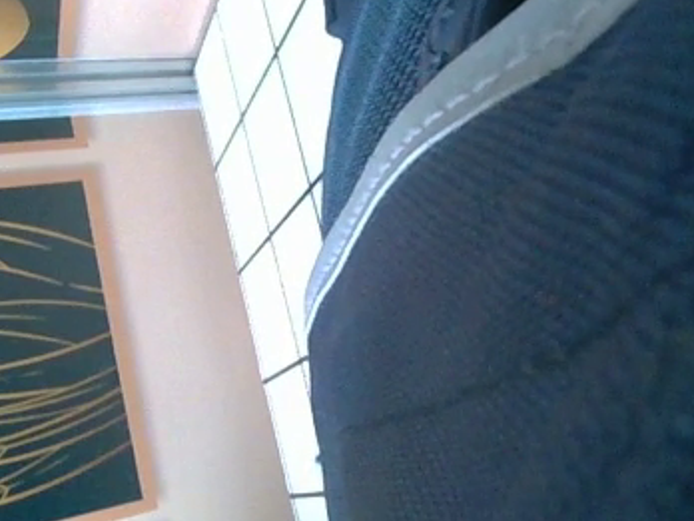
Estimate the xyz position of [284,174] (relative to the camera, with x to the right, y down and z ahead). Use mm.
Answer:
(-45, -61, 571)

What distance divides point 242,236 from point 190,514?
253 millimetres

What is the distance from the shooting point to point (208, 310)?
76.0cm

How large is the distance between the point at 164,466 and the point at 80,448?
74 millimetres

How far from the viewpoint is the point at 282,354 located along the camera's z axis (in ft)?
2.065

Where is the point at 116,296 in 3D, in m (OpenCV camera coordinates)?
(-0.214, 0.034, 0.740)

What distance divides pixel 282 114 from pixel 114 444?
0.342 m

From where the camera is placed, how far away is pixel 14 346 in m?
0.701

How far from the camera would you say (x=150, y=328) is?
0.741m

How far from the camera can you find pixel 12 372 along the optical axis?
0.694 m

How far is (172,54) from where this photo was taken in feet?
2.563

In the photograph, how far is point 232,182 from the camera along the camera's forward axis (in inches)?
26.99

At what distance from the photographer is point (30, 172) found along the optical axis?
2.454 feet

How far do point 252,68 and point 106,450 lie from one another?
0.356 m

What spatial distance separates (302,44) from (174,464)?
0.402 m

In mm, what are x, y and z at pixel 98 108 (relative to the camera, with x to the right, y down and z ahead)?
(-238, -145, 771)

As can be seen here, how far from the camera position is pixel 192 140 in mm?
805
